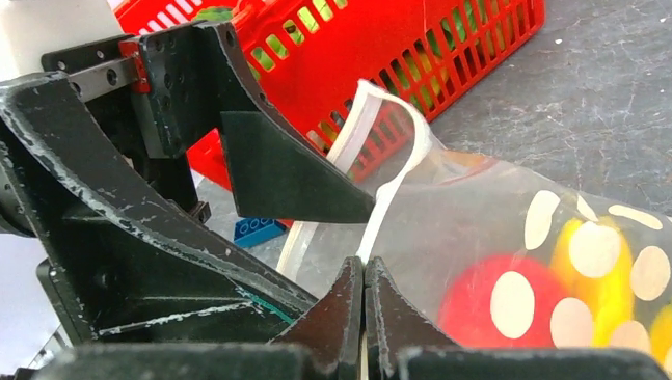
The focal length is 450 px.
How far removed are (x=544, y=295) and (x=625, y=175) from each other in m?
0.229

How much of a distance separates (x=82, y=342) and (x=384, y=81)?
0.382 metres

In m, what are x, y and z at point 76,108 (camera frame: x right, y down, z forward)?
(-0.070, -0.022, 0.128)

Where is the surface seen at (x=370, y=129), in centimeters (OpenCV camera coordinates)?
(1.7, -2.9, 21.7)

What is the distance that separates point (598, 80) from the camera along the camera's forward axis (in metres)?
0.431

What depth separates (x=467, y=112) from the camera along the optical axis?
50.2 centimetres

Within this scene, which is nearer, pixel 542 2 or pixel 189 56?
pixel 189 56

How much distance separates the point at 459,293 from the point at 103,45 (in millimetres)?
165

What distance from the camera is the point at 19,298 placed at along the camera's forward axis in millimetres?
669

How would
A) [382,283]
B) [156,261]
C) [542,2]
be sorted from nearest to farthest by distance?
[382,283]
[156,261]
[542,2]

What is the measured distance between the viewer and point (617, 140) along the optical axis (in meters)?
0.384

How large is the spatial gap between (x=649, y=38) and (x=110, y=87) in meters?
0.483

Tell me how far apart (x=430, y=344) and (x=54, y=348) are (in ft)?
2.540

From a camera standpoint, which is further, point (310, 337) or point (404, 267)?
point (404, 267)

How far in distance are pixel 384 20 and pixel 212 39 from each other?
23.7 cm

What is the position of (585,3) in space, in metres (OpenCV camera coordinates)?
(0.286, -0.213, 0.502)

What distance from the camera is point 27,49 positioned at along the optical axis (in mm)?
151

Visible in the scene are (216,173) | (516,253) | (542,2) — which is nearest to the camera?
(516,253)

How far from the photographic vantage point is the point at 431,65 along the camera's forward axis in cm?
46.7

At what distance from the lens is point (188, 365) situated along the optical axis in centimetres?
3.4

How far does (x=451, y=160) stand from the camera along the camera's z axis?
0.175 m

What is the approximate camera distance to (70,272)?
0.134 metres
